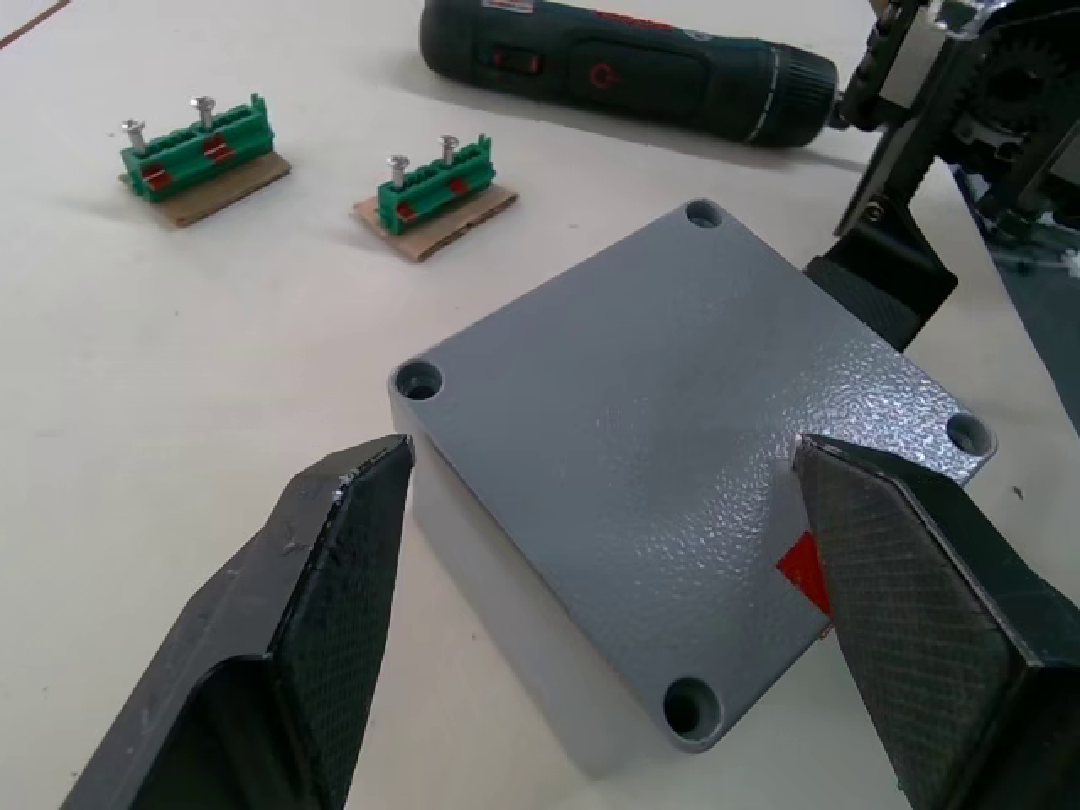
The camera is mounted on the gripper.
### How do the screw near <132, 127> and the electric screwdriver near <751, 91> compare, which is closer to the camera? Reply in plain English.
When the screw near <132, 127> and the electric screwdriver near <751, 91> are compared by distance to the camera, the closer is the screw.

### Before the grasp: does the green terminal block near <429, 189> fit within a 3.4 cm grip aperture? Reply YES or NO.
YES.

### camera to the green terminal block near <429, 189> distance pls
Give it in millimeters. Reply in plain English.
The estimated depth of the green terminal block near <429, 189> from the camera is 209 mm.

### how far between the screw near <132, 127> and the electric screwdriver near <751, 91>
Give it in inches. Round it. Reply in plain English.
In the real scene, the screw near <132, 127> and the electric screwdriver near <751, 91> are separated by 9 in, point to point.

